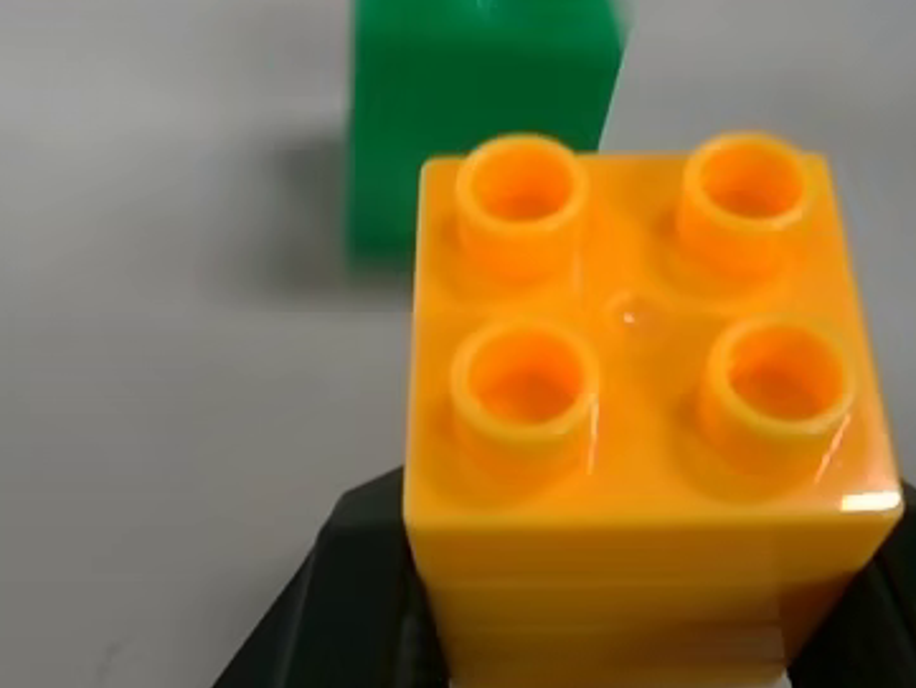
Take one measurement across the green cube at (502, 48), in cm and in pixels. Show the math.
Actual size ≈ 3.2 cm
Edges: (353, 45), (622, 52)
Size in pixels = sqrt((622 - 353)^2 + (52 - 45)^2) = 269 px
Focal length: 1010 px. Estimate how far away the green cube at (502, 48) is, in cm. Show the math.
Depth = focal length * actual size / size in pixels = 1010 * 3.2 / 269 = 12.0 cm
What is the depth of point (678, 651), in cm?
8.3
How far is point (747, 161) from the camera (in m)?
0.08
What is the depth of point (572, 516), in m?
0.07
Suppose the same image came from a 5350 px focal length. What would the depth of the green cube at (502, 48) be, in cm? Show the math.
Depth = focal length * actual size / size in pixels = 5350 * 3.2 / 269 = 63.6 cm
